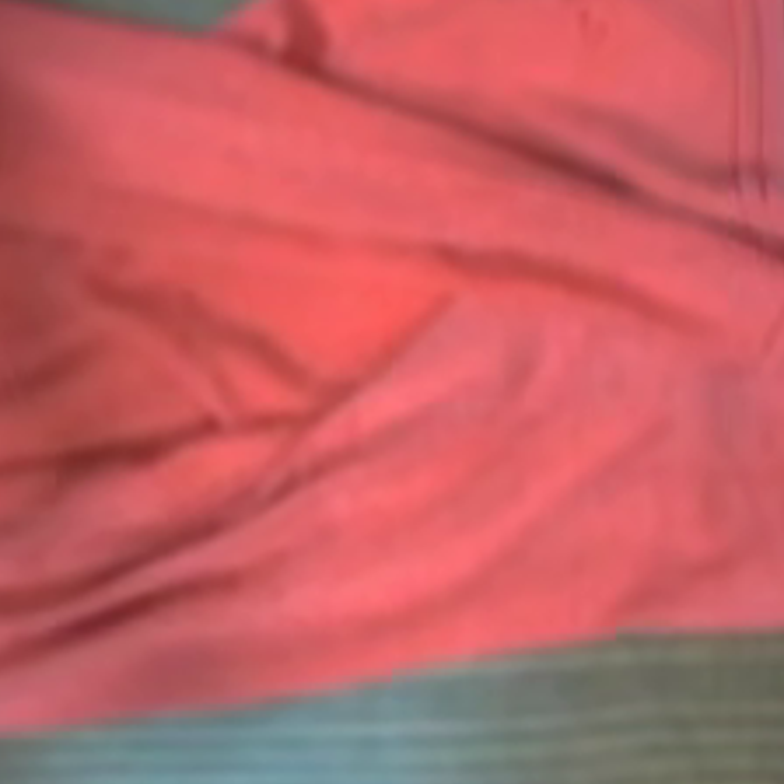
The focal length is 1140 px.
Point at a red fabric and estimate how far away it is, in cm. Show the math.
Location: (8, 365)
Opposite edges: (44, 5), (138, 713)
Span in the image = sqrt((138 - 44)^2 + (713 - 5)^2) = 714 px
Actual span ≈ 25.3 cm
Distance from the camera = focal length * actual span / span in the image = 1140 * 25.3 / 714 = 40.4 cm
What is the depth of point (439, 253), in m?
0.356
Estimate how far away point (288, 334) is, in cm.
37.5
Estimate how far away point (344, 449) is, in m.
0.369
